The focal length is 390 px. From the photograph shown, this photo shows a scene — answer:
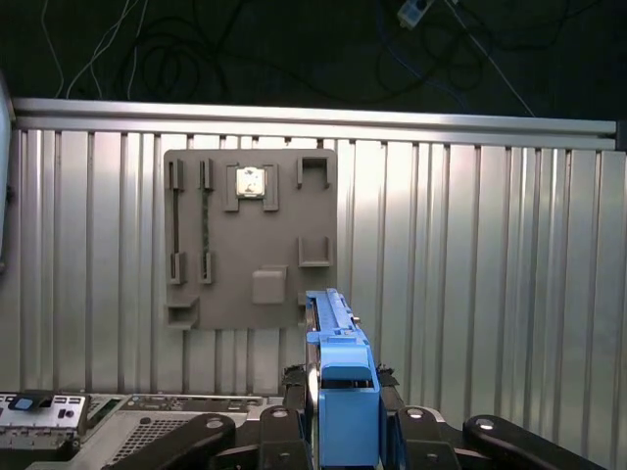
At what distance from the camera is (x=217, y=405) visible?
0.440 meters

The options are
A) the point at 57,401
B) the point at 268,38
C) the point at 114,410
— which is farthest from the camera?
the point at 268,38

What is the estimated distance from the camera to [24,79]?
127.9 cm

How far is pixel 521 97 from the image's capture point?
1.321 m

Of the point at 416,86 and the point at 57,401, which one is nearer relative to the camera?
the point at 57,401

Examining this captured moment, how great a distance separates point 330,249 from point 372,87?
1008 millimetres

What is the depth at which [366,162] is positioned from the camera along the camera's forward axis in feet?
1.575

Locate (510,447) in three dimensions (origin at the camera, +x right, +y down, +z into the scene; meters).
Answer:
(0.050, 0.053, 0.097)

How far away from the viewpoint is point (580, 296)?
1.628 feet

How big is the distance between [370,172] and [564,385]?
0.373m

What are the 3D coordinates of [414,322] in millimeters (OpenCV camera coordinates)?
(128, 104, 487)

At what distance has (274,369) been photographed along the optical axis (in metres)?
0.480

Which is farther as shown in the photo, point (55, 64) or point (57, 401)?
point (55, 64)

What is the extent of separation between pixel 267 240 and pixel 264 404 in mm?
194

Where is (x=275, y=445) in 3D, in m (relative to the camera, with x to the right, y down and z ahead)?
(-0.009, 0.051, 0.096)

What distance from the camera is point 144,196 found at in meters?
0.469

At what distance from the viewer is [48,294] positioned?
18.41 inches

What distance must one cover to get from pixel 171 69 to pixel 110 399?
114.4 centimetres

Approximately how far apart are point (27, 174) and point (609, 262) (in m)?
0.737

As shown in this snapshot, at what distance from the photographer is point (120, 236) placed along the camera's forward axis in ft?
1.538

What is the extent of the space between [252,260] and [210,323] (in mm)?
92

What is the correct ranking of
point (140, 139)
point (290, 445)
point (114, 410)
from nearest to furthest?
point (290, 445)
point (114, 410)
point (140, 139)

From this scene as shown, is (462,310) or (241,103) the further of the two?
(241,103)
